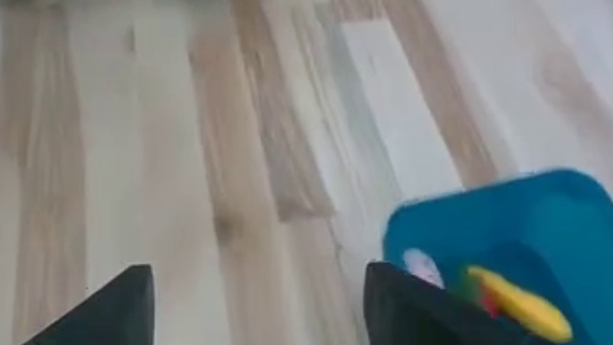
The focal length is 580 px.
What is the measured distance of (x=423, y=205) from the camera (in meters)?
0.337

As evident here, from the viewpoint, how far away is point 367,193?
0.418 meters

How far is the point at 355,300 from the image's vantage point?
14.61 inches

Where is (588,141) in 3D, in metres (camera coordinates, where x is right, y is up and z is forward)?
(0.201, 0.022, 0.464)

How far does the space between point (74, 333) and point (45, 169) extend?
0.368 metres

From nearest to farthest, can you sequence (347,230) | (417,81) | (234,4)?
(347,230) → (417,81) → (234,4)

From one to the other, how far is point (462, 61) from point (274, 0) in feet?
0.554

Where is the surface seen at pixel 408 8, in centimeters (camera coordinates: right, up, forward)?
(8.7, 14.4, 53.6)

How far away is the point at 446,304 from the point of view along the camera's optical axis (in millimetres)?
90

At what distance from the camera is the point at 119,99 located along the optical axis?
446 millimetres

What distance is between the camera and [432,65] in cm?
49.7

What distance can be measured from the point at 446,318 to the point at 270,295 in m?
0.292

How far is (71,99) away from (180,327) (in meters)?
0.212

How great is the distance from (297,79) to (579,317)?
25.3 centimetres

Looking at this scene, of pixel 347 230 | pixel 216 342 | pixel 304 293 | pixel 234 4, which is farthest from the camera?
pixel 234 4

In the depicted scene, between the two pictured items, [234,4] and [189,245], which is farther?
[234,4]

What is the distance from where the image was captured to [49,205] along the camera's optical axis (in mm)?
385

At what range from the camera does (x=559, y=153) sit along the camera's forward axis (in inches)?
17.91

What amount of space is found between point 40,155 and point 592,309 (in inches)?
14.80

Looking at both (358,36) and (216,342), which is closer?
(216,342)

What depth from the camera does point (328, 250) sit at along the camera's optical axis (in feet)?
1.276

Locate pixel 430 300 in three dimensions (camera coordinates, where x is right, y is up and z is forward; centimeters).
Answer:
(1.8, -1.9, 9.1)

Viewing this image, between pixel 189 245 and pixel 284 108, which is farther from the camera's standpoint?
pixel 284 108
